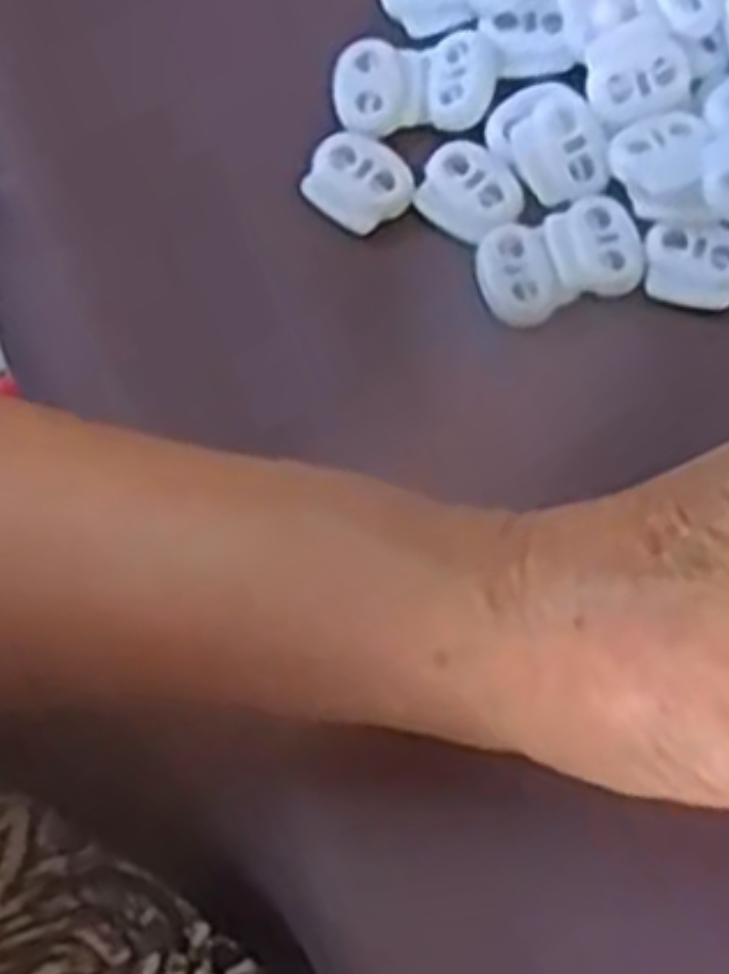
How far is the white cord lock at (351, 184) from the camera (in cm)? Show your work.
Opposite edges: (315, 150), (402, 216)
Actual size ≈ 2.3 cm
Size in the image = √((402 - 315)² + (216 - 150)²) = 109 px
Focal length ≈ 1480 px
Depth = focal length × actual size / size in the image = 1480 × 2.3 / 109 = 31.2 cm
